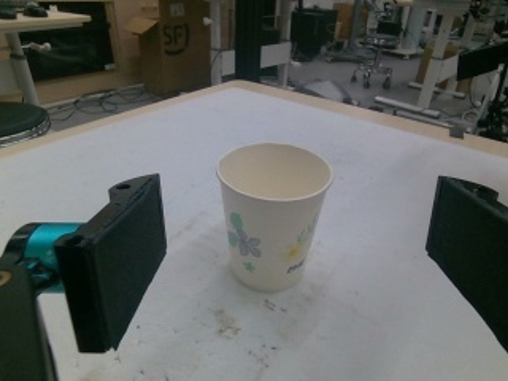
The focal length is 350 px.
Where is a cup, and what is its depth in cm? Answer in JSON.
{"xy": [275, 178], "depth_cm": 24.7}
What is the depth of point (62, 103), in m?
2.321
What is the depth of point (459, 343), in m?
0.207
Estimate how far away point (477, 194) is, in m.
0.085
